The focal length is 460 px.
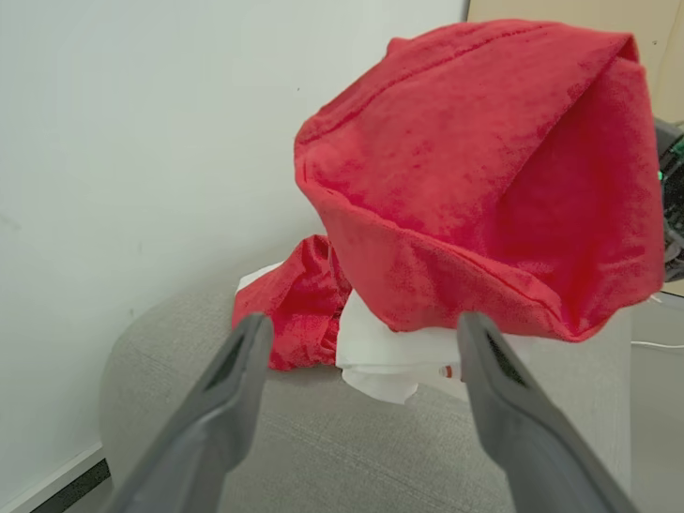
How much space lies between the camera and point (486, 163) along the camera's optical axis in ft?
0.591

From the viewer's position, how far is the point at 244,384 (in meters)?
0.087

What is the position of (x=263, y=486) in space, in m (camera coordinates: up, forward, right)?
(-0.209, 0.401, -0.071)

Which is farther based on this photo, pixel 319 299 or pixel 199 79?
pixel 199 79

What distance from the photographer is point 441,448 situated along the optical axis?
37.2cm

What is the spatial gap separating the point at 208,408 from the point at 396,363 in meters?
0.135

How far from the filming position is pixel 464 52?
198mm

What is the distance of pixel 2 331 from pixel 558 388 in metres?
0.613

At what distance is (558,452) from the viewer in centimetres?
6.6

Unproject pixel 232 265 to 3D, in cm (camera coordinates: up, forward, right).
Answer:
(-1.8, 84.8, -20.1)

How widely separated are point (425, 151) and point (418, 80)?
3.5cm

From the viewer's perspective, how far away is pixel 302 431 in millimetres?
400

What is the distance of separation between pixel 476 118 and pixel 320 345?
0.275 meters

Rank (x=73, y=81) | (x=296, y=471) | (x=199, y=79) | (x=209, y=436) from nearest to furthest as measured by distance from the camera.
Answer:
(x=209, y=436), (x=296, y=471), (x=73, y=81), (x=199, y=79)

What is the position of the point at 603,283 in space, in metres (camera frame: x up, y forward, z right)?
(-0.010, 0.170, 0.099)

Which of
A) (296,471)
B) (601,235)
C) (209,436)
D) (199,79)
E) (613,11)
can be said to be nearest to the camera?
(209,436)

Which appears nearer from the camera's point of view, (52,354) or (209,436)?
(209,436)

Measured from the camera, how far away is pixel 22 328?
54.0cm

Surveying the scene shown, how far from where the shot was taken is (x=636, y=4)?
124.0cm

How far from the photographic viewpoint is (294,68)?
0.862 metres

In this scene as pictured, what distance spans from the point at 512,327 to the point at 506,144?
7.1cm

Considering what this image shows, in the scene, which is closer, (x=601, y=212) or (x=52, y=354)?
(x=601, y=212)

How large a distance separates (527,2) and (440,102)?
1.465m
